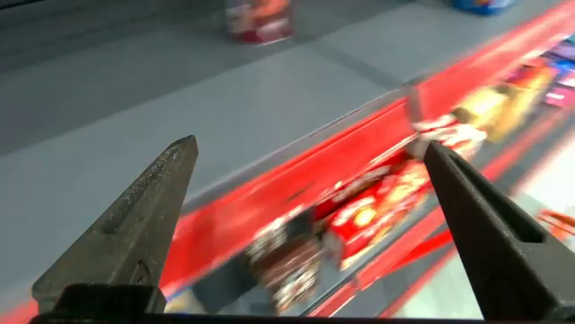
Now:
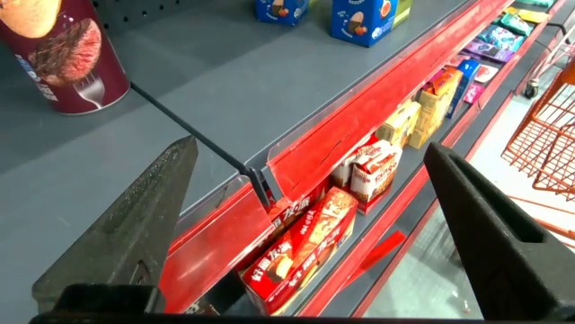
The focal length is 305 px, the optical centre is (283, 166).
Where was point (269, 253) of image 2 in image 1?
[350, 205]
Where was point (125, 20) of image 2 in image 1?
out of view
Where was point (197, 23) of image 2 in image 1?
out of view
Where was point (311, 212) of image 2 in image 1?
[393, 176]
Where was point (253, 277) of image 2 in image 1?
[334, 223]
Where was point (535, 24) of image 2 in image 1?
out of view
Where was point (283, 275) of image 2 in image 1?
[364, 224]
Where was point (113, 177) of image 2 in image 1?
[302, 82]
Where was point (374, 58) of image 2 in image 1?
[500, 24]
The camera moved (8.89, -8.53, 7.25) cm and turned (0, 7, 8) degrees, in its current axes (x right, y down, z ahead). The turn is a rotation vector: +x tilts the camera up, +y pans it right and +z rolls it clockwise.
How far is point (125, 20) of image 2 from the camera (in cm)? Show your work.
In image 1: out of view, so can't triangulate
Depth: about 36.3 cm
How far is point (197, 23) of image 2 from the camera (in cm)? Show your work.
In image 1: out of view, so can't triangulate
Depth: about 37.3 cm
